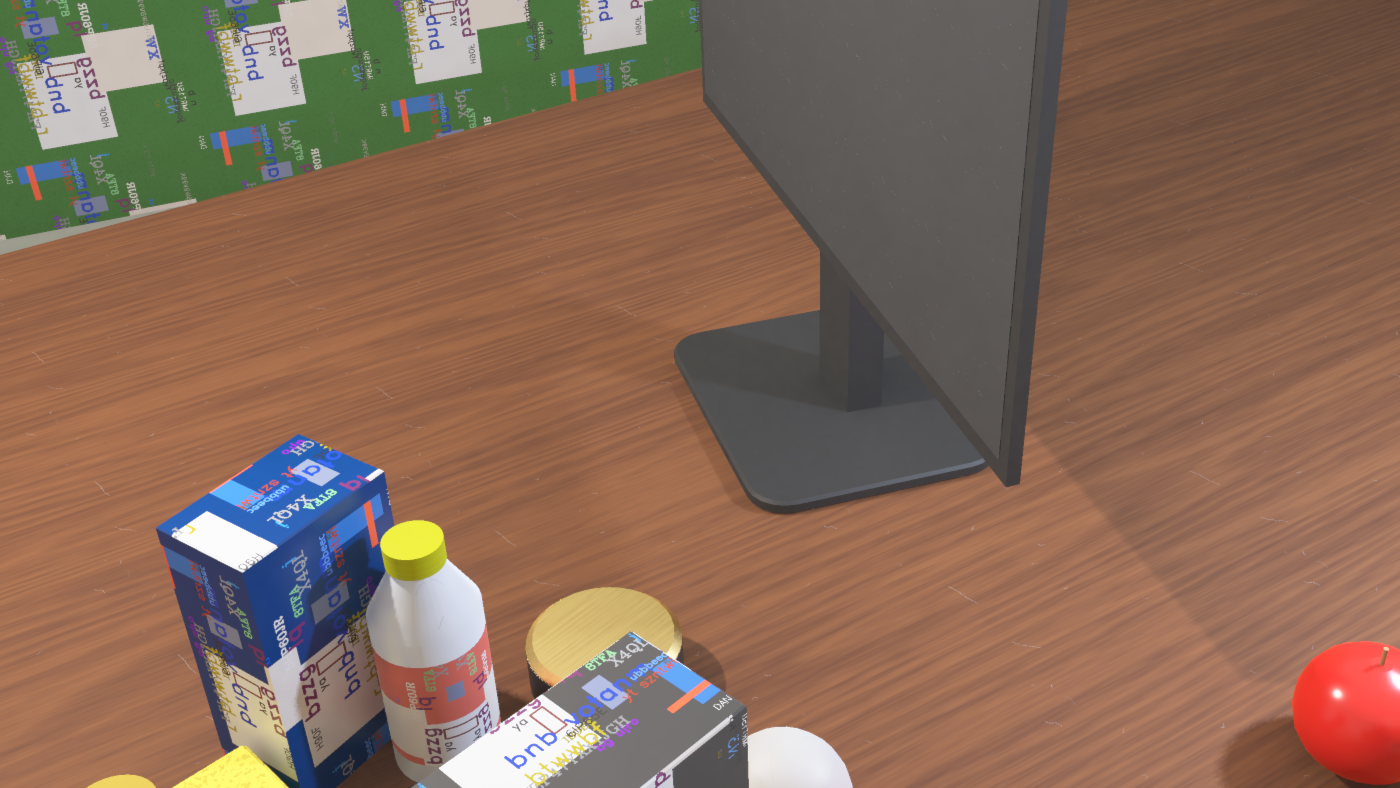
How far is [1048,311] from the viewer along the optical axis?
115.1 cm

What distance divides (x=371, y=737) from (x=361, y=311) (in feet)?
1.563

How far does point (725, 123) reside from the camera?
1.155 m

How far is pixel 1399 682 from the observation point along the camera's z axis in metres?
0.728

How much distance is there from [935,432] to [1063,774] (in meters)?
0.292

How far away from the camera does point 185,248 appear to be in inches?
50.86

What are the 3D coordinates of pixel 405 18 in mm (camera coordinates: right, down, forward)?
(-561, -715, 2886)

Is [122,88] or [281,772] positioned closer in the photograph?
[281,772]

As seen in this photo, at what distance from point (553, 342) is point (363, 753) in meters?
0.422

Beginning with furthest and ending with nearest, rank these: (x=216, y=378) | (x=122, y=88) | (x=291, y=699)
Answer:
(x=122, y=88), (x=216, y=378), (x=291, y=699)

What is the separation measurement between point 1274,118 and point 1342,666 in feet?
2.709

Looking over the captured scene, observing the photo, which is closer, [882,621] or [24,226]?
[882,621]

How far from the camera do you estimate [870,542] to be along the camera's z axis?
36.63 inches

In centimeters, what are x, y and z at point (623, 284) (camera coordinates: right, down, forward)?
(-6.1, -8.8, 121.1)

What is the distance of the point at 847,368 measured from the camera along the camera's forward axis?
101.3 cm

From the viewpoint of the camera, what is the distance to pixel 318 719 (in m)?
0.753

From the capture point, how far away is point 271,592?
69.8 cm
